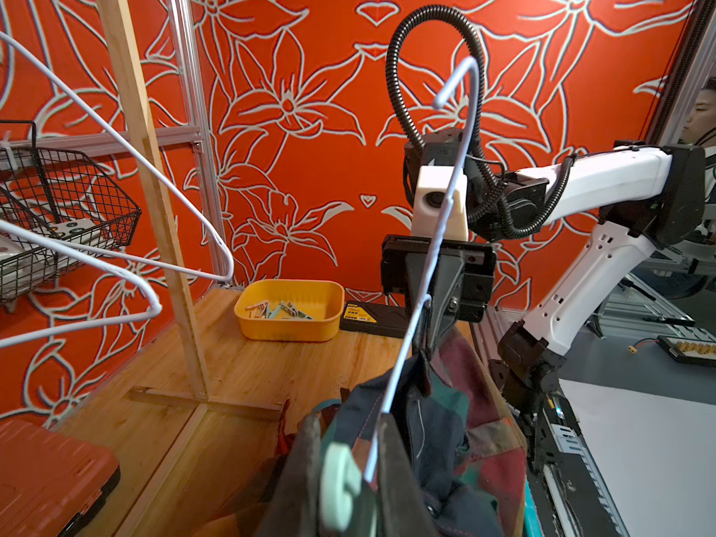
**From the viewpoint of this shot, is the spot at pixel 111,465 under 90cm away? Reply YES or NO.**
YES.

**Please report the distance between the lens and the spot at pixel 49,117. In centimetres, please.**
41.8cm.

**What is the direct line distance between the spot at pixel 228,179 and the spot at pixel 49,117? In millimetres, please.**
417mm.

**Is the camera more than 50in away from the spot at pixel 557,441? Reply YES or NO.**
NO.

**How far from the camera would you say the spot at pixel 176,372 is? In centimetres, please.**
59.3cm.

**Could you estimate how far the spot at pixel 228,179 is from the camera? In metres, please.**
0.826m.

